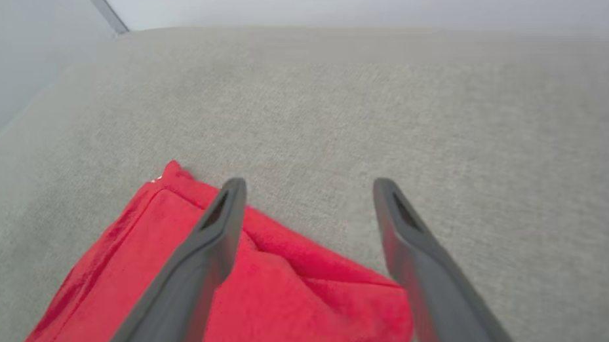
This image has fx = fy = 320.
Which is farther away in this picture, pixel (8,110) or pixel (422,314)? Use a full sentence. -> Of pixel (8,110) and pixel (422,314), the one sitting further away is pixel (8,110).
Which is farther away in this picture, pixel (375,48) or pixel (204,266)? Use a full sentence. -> Of pixel (375,48) and pixel (204,266), the one sitting further away is pixel (375,48).
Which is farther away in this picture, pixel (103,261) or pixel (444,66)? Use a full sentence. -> Of pixel (103,261) and pixel (444,66), the one sitting further away is pixel (444,66).
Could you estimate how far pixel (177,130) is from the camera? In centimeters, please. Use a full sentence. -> Pixel (177,130) lies at roughly 33 centimeters from the camera.
